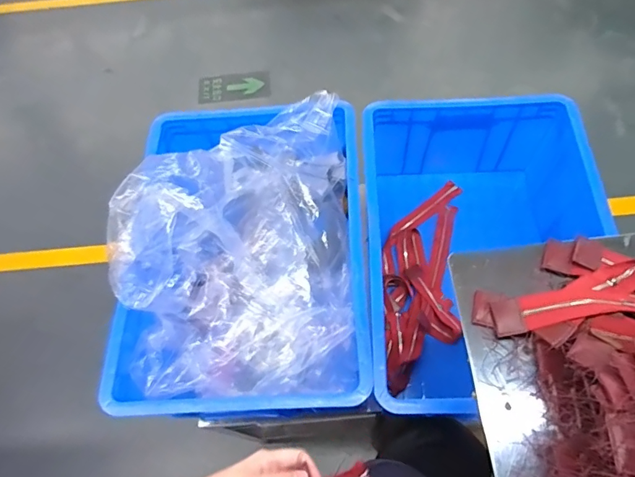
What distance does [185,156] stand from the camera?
0.641m

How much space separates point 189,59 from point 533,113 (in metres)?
1.825

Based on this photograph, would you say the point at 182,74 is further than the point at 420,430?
Yes

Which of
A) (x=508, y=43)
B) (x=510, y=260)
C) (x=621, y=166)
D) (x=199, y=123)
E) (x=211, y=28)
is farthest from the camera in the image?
(x=211, y=28)

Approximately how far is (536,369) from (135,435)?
5.544 ft

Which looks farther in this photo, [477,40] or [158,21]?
[158,21]

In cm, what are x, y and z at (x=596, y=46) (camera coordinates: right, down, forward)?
(112.9, -77.6, 176.4)

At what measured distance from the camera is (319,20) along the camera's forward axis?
1.996 meters

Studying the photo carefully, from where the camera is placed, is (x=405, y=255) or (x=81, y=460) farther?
(x=81, y=460)

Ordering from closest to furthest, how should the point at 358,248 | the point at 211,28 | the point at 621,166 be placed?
1. the point at 358,248
2. the point at 621,166
3. the point at 211,28

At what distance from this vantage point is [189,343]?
0.741 meters

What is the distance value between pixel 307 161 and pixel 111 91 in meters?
1.712

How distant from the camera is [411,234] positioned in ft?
2.845

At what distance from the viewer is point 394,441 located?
2.318 feet

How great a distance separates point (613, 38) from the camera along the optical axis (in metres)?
1.768

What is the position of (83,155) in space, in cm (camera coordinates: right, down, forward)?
(-117.8, -41.5, 228.5)

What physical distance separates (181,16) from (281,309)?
6.181ft

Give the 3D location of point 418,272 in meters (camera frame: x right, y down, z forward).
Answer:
(0.191, 0.064, 0.833)

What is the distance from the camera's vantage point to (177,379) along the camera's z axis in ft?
2.216

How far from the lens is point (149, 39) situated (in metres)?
2.128

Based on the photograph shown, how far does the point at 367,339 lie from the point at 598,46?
1.831 metres

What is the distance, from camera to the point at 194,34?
6.987ft

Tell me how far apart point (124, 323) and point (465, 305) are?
18.79 inches
